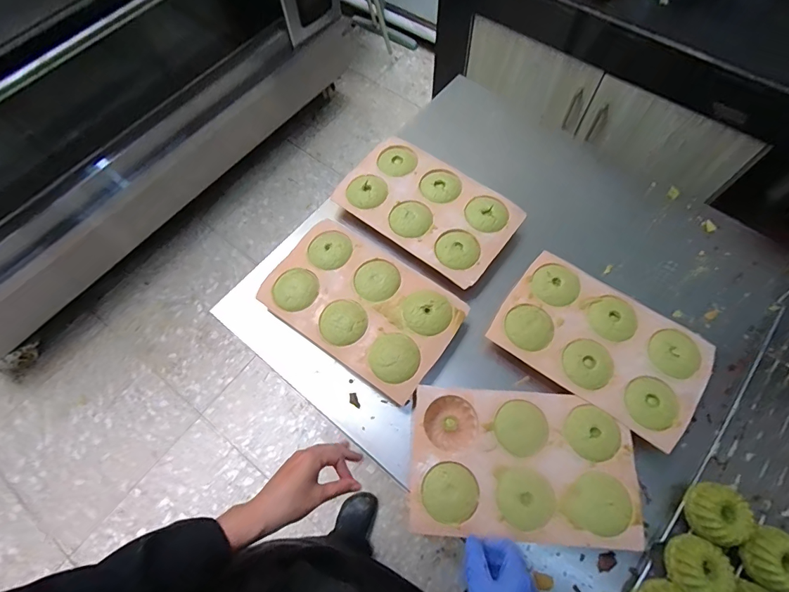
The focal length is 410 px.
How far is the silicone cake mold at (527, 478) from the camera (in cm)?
52.1
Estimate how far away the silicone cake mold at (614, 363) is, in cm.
58.1
